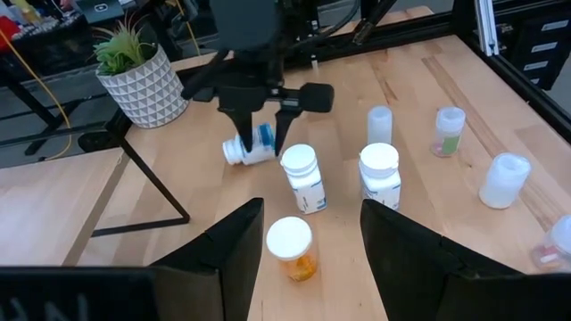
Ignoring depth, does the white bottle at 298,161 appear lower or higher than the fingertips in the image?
Higher.
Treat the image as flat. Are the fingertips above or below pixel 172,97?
Below.
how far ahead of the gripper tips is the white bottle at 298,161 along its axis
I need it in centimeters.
About 21.2 cm.
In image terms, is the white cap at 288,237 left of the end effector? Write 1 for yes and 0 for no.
1
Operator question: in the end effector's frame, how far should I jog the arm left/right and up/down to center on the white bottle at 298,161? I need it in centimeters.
0.1 cm right, 5.4 cm down.
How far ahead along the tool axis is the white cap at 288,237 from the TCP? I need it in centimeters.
About 14.8 cm.
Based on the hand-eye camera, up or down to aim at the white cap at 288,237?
Down.
